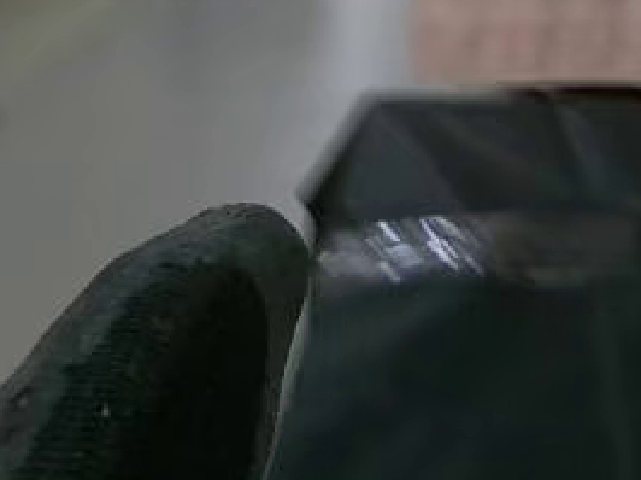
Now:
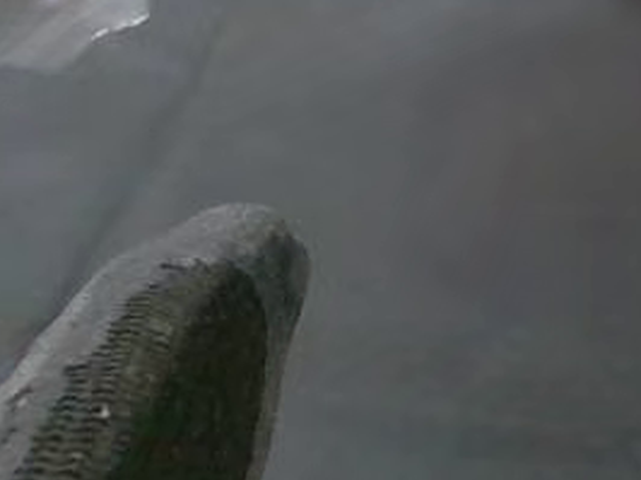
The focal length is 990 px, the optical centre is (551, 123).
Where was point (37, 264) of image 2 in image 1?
out of view
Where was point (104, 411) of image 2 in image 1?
on the gripper
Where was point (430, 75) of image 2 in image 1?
out of view
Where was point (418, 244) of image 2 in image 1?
out of view
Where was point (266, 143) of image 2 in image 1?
out of view
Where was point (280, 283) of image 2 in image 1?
on the gripper
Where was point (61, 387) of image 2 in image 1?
on the gripper
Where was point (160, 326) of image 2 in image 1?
on the gripper
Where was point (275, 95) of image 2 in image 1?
out of view
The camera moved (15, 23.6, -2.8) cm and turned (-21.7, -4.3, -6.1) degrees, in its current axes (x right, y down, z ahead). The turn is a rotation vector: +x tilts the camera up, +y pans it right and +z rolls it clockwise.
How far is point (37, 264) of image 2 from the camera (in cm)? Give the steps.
Match in image 1: out of view, so can't triangulate
Depth ≈ 25.6 cm
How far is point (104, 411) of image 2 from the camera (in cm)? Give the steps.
Match in image 1: it moves with the camera, so can't triangulate
Depth ≈ 6.5 cm
